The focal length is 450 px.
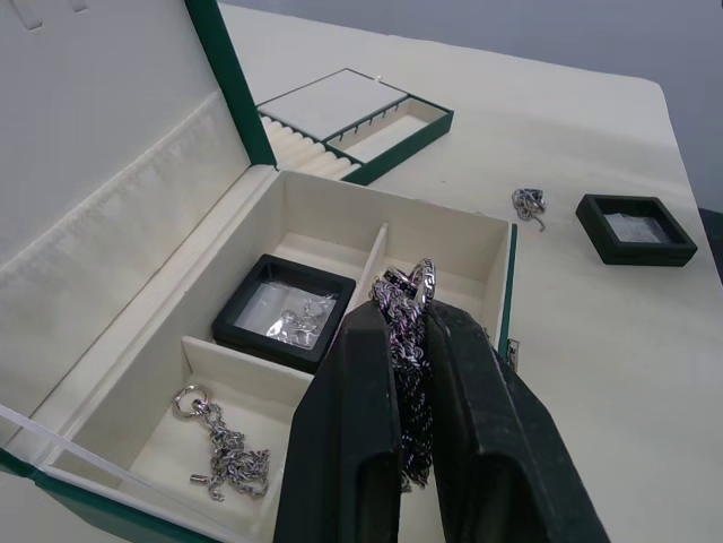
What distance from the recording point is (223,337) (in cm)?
25.7

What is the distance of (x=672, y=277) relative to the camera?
13.64 inches

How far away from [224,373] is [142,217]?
93 millimetres

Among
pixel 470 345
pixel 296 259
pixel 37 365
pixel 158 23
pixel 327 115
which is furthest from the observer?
pixel 327 115

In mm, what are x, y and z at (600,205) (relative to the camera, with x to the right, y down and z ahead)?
(205, -56, 382)

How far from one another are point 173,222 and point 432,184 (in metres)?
0.244

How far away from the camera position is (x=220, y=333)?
0.256m

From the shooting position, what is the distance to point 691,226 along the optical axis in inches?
15.27

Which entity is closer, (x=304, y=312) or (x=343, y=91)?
(x=304, y=312)

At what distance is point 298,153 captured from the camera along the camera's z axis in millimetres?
405

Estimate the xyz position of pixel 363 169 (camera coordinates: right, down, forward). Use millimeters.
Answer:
(1, -88, 391)

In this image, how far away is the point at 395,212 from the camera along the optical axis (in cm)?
30.7

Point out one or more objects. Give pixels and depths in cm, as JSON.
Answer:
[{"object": "tray", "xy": [351, 119], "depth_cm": 45.4}]

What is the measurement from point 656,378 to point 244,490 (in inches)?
10.14

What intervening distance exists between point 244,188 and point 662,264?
32.6 cm

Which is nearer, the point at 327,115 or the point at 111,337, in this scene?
the point at 111,337

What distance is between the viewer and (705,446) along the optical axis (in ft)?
0.826

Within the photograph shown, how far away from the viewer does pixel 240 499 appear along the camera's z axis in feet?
0.688
